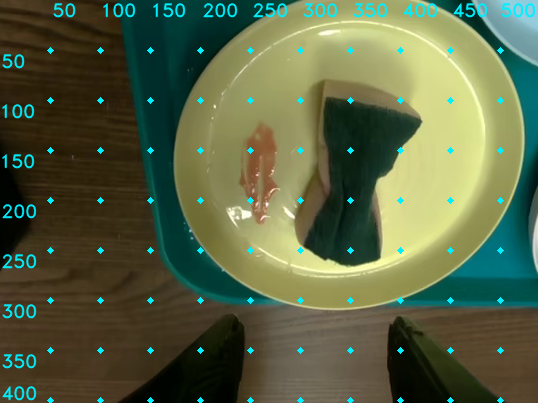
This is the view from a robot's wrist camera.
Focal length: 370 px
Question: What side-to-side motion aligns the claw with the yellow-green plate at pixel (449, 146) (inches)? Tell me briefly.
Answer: Something like 3.0 inches right.

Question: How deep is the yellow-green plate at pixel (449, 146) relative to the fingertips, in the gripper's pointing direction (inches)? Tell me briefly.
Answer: Approximately 5.2 inches.

